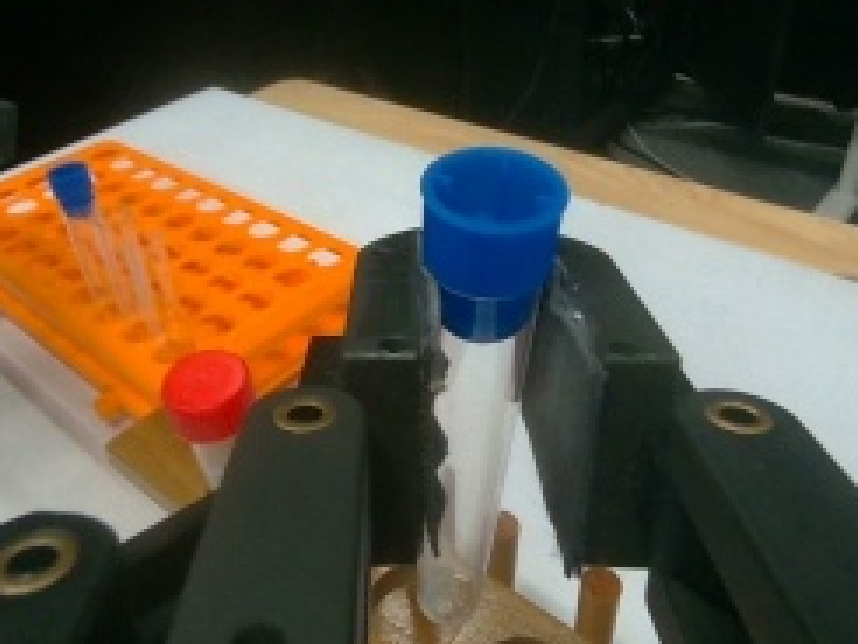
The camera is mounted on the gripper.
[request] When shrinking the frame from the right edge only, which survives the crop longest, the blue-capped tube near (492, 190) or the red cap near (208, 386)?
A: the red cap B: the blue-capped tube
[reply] A
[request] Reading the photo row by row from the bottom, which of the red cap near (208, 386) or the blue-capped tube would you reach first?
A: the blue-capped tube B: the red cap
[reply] B
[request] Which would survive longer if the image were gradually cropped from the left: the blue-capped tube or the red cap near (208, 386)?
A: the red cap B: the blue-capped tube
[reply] B
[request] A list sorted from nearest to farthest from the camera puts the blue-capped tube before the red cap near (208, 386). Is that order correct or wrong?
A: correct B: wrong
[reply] A
